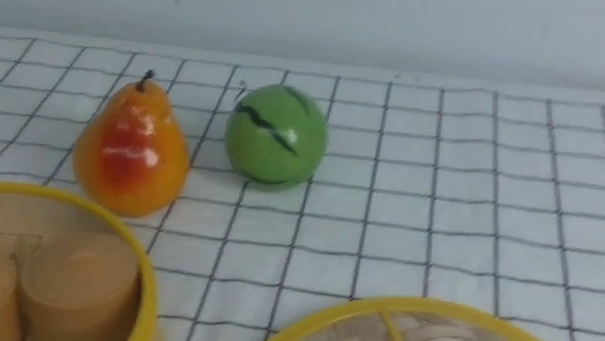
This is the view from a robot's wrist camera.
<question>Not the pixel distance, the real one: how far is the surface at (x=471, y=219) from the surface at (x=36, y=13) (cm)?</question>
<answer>Around 50.4cm, point to point.</answer>
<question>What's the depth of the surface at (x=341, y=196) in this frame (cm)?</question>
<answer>About 65.6cm.</answer>
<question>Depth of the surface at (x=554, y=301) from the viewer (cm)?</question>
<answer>56.5cm, roughly.</answer>
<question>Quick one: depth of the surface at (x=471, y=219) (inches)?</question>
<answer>It's 25.0in away.</answer>
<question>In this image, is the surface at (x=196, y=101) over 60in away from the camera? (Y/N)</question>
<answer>N</answer>
